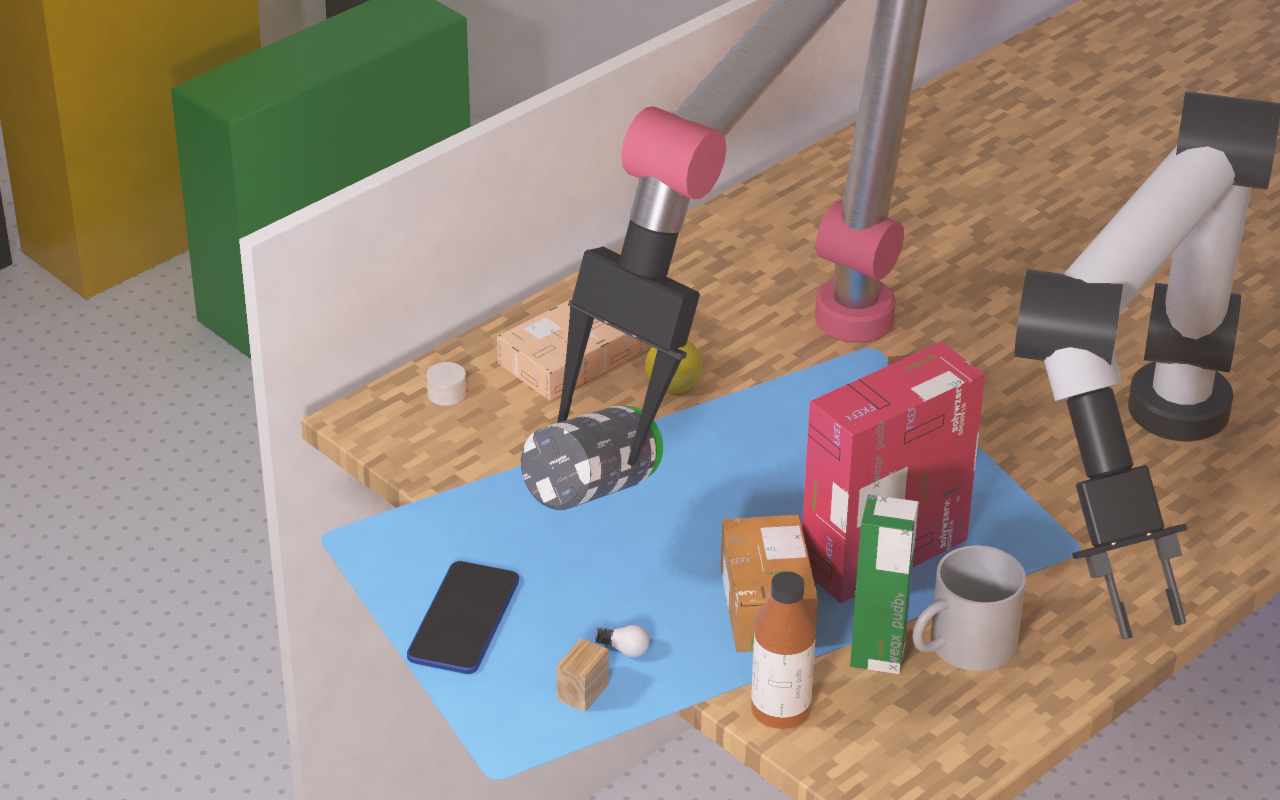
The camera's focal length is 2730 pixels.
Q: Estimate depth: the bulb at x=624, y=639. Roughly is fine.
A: 2.6 metres
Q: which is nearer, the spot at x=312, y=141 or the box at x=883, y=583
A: the box at x=883, y=583
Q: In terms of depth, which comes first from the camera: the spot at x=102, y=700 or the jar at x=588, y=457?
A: the jar at x=588, y=457
